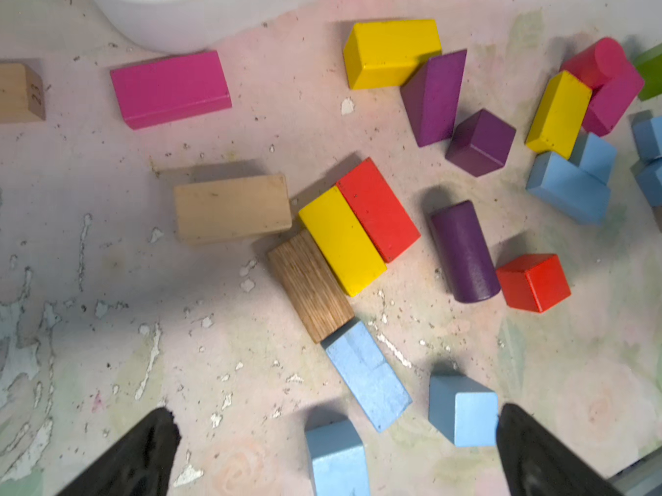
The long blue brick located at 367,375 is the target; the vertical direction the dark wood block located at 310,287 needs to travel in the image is down.
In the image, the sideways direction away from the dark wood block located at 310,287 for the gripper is right.
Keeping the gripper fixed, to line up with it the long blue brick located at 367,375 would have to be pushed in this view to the left.
